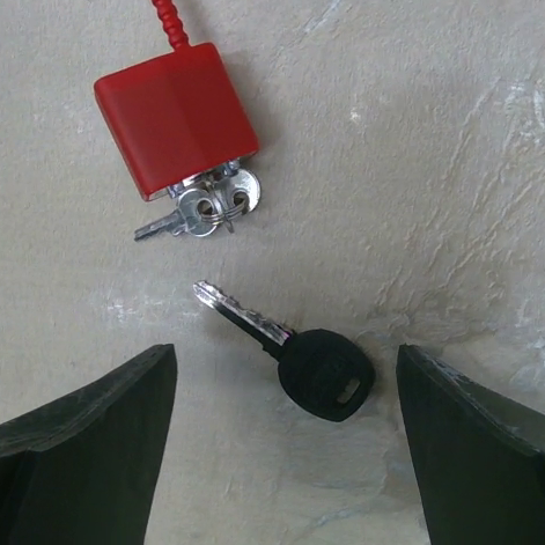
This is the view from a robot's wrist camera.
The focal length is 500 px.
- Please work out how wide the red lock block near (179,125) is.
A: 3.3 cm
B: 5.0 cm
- A
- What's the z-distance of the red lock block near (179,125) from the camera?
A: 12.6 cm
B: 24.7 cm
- A
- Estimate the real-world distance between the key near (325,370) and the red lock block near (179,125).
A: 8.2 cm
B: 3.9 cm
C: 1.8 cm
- A
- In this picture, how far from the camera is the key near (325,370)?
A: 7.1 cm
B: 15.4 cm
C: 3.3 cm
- B
